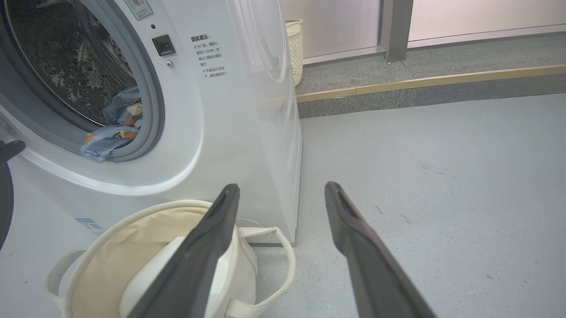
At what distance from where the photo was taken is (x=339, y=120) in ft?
3.215

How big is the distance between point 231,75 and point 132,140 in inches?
11.35

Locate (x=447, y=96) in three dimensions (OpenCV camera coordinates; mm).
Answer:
(703, -269, 898)

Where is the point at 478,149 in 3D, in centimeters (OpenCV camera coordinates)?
(64.8, -3.4, 69.4)

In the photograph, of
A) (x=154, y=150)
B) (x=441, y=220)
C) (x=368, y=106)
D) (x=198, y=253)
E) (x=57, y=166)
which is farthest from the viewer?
(x=368, y=106)

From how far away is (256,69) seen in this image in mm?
308

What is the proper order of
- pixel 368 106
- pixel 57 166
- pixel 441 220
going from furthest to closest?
1. pixel 368 106
2. pixel 441 220
3. pixel 57 166

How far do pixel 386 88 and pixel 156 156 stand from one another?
0.898 metres

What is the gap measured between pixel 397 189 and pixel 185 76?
0.621 meters

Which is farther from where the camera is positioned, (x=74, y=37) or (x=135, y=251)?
(x=74, y=37)

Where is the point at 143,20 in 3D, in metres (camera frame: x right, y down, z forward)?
(-0.163, -0.166, 0.251)

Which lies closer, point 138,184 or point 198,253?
point 198,253

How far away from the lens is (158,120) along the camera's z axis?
1.145 feet

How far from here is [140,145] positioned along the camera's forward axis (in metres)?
0.395

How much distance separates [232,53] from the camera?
0.823 ft

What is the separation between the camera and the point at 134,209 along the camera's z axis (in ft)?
1.673

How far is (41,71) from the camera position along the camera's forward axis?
424 mm

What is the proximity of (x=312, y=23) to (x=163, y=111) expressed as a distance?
1024mm

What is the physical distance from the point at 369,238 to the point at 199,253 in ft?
0.187

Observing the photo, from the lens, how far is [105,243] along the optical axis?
1.390ft

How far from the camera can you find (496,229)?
0.497 metres

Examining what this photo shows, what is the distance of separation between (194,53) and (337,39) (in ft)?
3.558

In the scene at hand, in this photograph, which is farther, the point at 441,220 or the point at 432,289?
the point at 441,220
